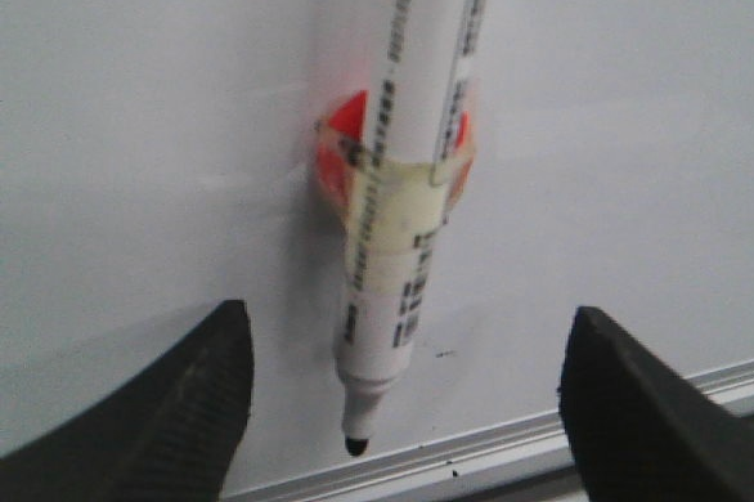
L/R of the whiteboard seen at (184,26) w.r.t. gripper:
left
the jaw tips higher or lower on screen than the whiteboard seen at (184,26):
lower
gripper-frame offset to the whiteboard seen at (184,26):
3.6 cm left, 5.7 cm up, 0.6 cm forward
